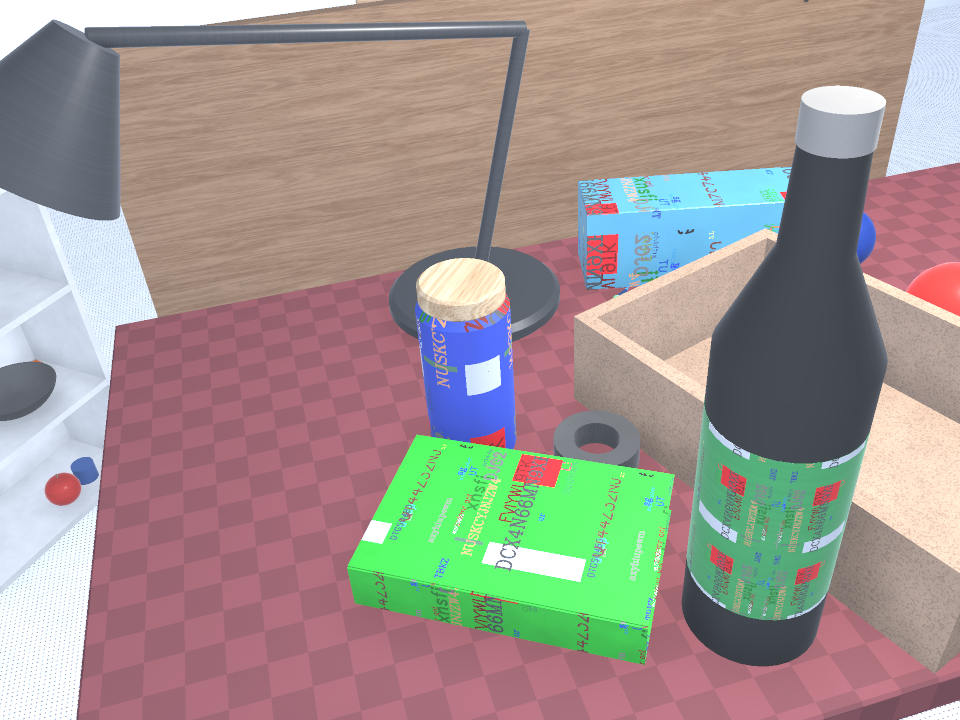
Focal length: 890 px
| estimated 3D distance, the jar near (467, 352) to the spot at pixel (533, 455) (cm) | 8.4 |
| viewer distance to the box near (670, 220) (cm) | 75.9 |
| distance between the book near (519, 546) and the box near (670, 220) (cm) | 36.0 |
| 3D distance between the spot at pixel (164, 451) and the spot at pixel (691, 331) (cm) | 41.5 |
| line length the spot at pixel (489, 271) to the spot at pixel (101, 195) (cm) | 24.0 |
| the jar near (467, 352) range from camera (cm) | 55.4 |
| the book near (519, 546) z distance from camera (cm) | 51.8 |
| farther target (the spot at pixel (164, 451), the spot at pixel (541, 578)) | spot at pixel (164, 451) |
